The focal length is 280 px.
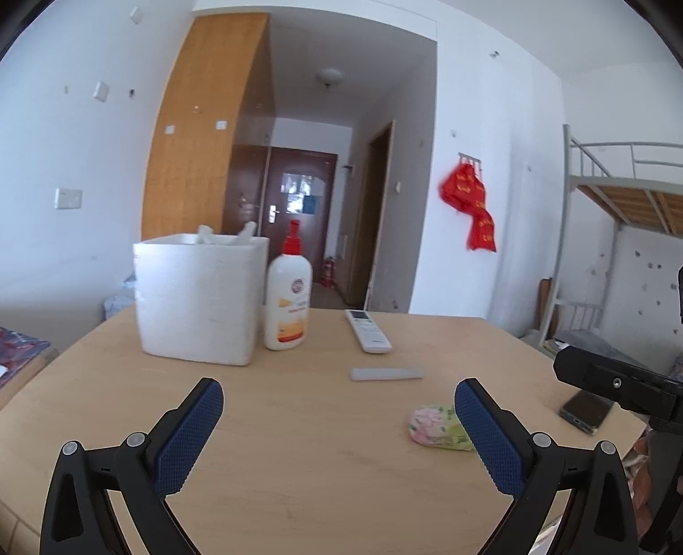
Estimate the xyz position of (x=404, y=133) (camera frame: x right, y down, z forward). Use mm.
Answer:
(533, -1232, 2091)

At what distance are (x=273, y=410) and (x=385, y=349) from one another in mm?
225

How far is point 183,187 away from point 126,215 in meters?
0.409

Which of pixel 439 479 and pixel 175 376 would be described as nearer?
pixel 439 479

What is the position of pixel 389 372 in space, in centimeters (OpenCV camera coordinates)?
(6.8, 13.5, 37.3)

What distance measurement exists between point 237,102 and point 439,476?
1958 millimetres

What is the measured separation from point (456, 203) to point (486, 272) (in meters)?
0.614

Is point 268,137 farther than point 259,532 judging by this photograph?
Yes

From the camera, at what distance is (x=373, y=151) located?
298.5 centimetres

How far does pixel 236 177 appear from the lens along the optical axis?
181.4 cm

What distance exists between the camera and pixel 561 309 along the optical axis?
65.92 inches

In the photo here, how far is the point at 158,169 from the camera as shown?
140.9 centimetres

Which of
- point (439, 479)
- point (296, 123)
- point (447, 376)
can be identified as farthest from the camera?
point (296, 123)

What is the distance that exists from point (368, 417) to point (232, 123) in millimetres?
1792

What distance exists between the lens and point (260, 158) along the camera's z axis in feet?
9.720

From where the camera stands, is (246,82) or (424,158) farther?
(424,158)

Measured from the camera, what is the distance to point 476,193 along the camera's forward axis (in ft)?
5.330

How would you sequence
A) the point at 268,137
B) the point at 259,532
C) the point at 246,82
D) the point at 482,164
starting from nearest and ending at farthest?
the point at 259,532 → the point at 246,82 → the point at 482,164 → the point at 268,137

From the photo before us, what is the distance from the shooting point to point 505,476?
5.8cm

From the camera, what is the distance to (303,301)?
42.4cm

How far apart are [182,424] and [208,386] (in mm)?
24

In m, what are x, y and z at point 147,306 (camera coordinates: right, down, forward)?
(-0.262, 0.034, 0.306)

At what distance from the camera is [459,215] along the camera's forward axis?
176.5 centimetres
